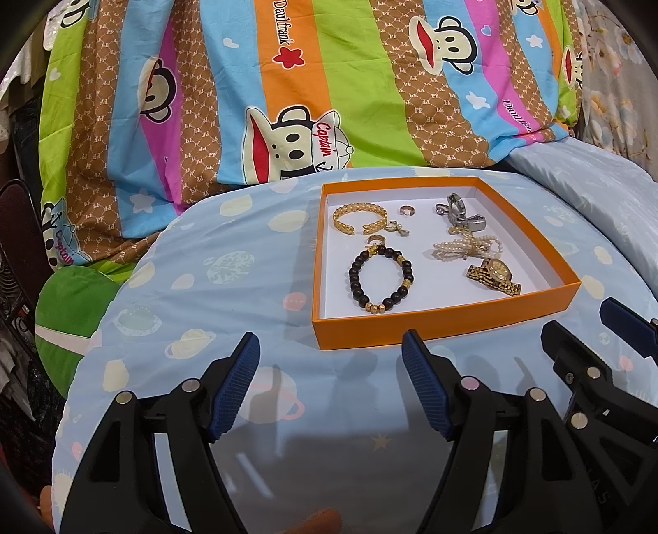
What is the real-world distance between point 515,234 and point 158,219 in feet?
2.097

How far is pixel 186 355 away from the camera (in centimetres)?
16.3

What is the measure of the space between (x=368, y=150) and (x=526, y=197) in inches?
11.81

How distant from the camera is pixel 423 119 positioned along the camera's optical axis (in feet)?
1.419

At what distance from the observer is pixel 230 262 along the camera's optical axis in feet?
0.805

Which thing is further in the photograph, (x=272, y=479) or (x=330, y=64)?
(x=330, y=64)

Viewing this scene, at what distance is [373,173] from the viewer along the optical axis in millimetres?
375

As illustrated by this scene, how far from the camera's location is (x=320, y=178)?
378 millimetres

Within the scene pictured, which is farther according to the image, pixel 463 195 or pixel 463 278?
pixel 463 195

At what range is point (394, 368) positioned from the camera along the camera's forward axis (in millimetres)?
141

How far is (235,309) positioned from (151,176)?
0.471 metres

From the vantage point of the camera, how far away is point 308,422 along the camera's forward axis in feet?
0.399

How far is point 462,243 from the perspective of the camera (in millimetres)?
202

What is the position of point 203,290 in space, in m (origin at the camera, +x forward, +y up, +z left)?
(0.218, -0.022, 0.118)

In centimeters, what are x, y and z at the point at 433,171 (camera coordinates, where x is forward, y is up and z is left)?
(36.3, 15.4, -16.8)

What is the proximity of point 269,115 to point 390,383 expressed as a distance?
47.5 centimetres

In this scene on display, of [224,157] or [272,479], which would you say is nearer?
[272,479]

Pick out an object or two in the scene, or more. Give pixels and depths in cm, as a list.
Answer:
- orange tray (444, 325): 14.0 cm
- blue spotted sheet (247, 288): 21.3 cm
